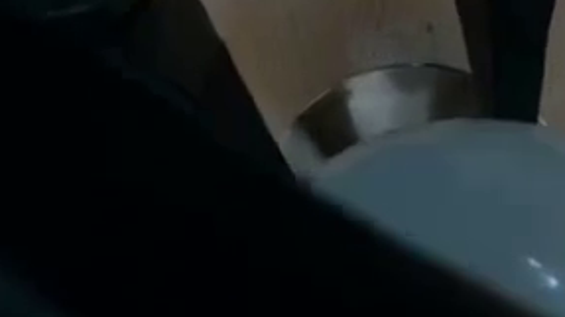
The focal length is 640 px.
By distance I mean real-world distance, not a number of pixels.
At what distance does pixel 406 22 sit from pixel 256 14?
50mm

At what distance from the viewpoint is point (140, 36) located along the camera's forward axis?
11.6cm

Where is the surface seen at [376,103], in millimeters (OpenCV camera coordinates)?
(30, -17, 197)

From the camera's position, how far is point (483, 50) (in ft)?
0.440

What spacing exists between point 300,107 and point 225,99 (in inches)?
2.93

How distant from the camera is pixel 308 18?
0.677 ft

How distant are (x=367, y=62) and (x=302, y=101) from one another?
0.98 inches

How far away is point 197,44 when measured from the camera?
0.137m

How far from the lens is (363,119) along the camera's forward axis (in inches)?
7.78

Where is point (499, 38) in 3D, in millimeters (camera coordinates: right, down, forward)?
(45, -25, 126)

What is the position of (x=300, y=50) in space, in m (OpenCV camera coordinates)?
(0.006, -0.035, 0.208)

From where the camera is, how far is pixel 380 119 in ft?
0.643

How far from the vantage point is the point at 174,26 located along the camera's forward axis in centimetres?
13.1

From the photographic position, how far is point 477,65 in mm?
142

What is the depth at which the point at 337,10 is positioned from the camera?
0.203 meters

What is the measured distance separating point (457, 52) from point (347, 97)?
0.122ft

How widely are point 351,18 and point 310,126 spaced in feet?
0.122

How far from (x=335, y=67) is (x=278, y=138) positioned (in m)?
0.030
